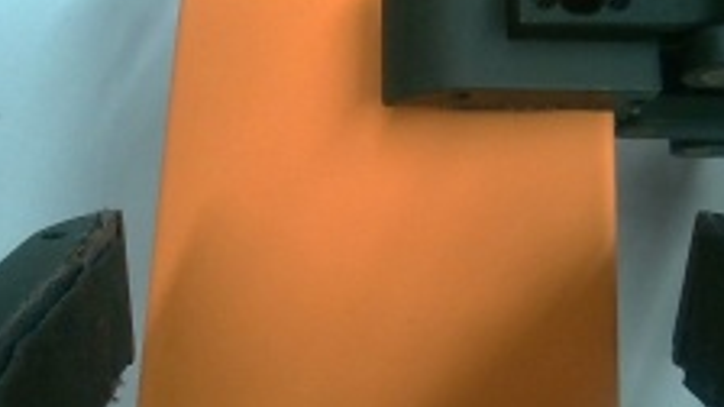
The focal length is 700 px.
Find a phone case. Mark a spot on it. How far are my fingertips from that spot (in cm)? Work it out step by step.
Where the fingertips would meet: pixel (402, 253), depth ≈ 11.4 cm
Phone case: pixel (370, 305), depth ≈ 8.2 cm
Forward = object depth − fingertip depth = 8.2 − 11.4 = -3.2 cm
Right of the fingertips ≈ -0.6 cm
Down from the fingertips ≈ 0.4 cm
Distance = √(forward² + right² + down²) = √((-3.2)² + (-0.6)² + 0.4²) = 3.3 cm
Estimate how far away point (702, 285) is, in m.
0.082
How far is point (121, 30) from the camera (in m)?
0.183
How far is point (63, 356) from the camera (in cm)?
7.1
